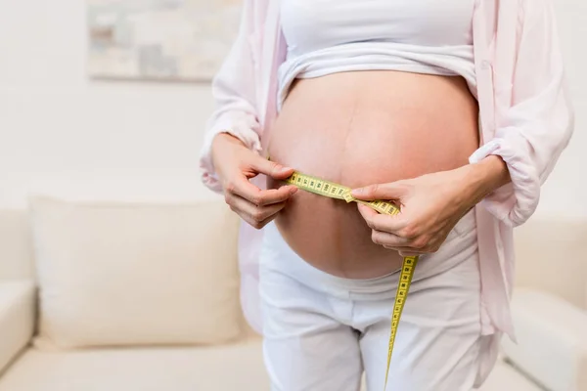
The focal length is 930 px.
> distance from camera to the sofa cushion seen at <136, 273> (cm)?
254.6
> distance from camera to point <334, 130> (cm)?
150.3
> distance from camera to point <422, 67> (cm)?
151.7
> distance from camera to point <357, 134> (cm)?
148.3
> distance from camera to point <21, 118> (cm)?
276.2
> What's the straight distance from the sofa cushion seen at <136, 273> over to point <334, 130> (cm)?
119.8
